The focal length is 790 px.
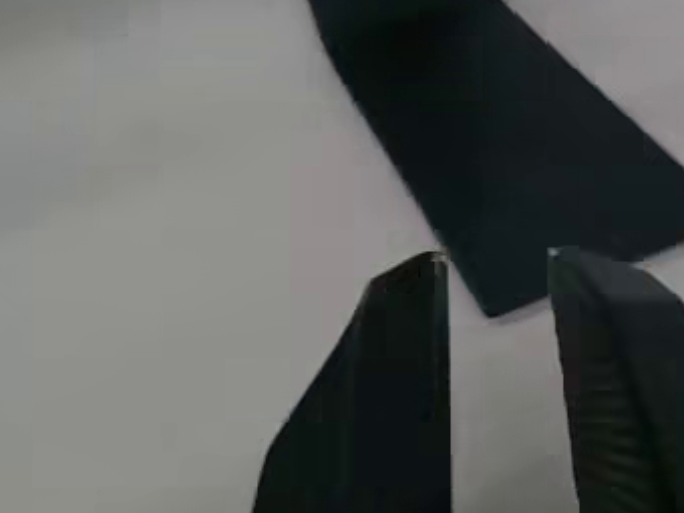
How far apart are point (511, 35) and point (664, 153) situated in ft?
0.189

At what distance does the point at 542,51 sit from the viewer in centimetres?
19.7

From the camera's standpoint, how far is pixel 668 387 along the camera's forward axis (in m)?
0.066

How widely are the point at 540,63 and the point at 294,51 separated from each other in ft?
0.210

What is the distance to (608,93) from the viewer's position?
18.6 cm

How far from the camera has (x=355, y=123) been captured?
0.182 m

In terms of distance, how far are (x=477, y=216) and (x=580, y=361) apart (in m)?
0.078

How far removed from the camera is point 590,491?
0.077 meters

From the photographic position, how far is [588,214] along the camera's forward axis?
0.505 ft

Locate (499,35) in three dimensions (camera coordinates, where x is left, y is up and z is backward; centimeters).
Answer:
(-4.2, 5.9, -20.3)

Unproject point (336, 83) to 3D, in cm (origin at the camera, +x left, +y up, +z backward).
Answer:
(0.1, 4.3, -19.4)

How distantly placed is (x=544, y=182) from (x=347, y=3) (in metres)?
0.082

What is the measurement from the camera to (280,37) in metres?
0.211

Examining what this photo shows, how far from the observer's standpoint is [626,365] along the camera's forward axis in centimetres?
6.9

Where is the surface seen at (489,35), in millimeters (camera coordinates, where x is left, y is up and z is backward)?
(-39, 59, -203)

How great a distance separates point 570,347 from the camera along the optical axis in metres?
0.084
